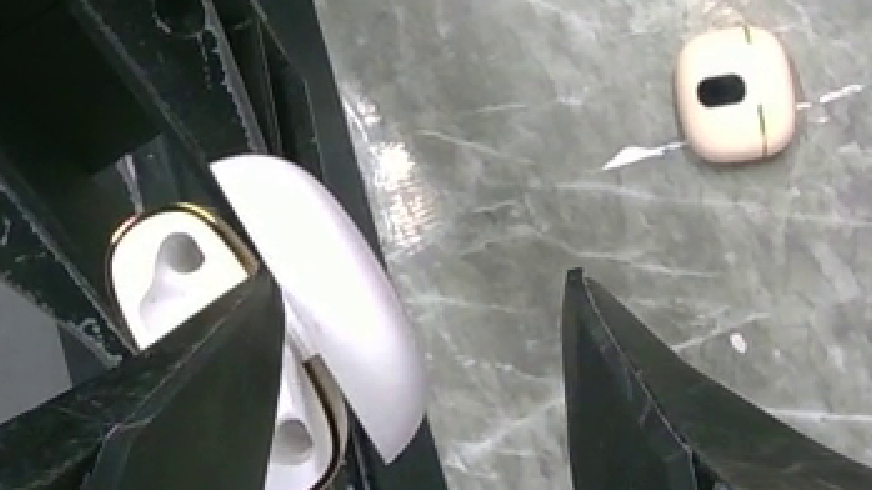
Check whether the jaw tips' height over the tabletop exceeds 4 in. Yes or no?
Yes.

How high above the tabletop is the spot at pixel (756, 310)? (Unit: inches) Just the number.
0.0

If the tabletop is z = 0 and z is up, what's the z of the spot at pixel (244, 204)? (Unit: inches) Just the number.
10.7

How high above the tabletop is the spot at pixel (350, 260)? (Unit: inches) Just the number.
10.8

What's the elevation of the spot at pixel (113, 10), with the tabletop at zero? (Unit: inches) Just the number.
11.1

